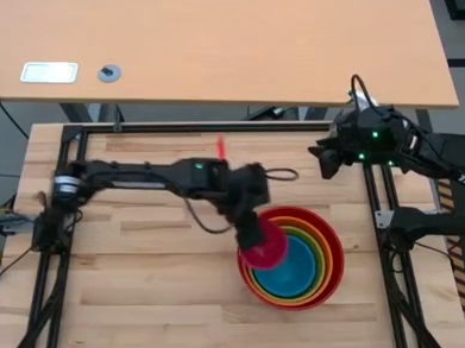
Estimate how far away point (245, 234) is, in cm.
79.1
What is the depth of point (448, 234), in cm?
84.6
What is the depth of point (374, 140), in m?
0.705
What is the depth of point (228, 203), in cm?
77.9
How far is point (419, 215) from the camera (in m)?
0.898
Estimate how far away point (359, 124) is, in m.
0.771
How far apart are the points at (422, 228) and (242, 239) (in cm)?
43.5
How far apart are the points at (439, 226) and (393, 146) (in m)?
0.278
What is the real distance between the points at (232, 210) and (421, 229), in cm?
45.5
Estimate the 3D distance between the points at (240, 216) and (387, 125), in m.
0.340
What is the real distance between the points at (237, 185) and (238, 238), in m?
0.130
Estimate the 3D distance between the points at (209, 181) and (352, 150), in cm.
30.0
